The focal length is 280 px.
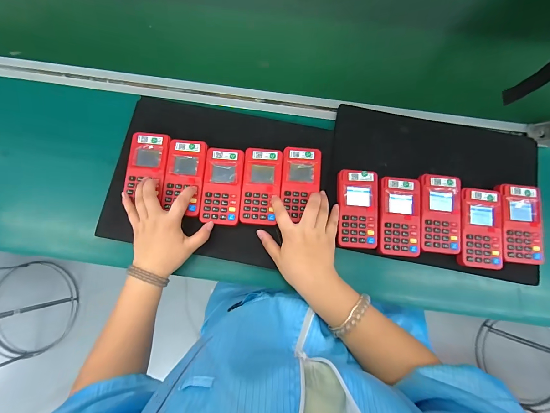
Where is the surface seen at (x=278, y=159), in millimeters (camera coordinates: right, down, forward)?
(5, -76, 445)

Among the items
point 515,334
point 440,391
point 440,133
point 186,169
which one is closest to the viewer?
point 440,391

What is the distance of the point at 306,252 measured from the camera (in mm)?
387

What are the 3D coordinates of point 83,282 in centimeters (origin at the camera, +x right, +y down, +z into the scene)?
(-80.0, 31.3, 112.8)

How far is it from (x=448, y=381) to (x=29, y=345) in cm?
148.3

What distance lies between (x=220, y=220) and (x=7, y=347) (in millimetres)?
1295

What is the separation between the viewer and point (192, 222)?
0.43 meters

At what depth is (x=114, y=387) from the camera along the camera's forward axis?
339 mm

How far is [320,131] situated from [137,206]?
0.32 meters

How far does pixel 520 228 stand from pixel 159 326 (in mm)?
834

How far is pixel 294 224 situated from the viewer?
39.8 cm

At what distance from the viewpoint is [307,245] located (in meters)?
0.39

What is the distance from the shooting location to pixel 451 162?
0.50 meters

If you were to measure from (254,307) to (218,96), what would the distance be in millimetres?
373

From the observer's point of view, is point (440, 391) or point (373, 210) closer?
point (440, 391)

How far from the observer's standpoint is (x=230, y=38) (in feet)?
2.42

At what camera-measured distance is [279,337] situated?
34.5cm

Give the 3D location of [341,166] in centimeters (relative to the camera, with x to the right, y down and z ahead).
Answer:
(10.9, -6.7, 46.4)

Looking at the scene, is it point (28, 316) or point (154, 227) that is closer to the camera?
point (154, 227)

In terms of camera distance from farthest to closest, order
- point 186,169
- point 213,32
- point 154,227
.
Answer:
point 213,32, point 186,169, point 154,227

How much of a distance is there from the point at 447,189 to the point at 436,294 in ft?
0.55

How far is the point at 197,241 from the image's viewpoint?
0.41 metres

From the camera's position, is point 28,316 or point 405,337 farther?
point 28,316
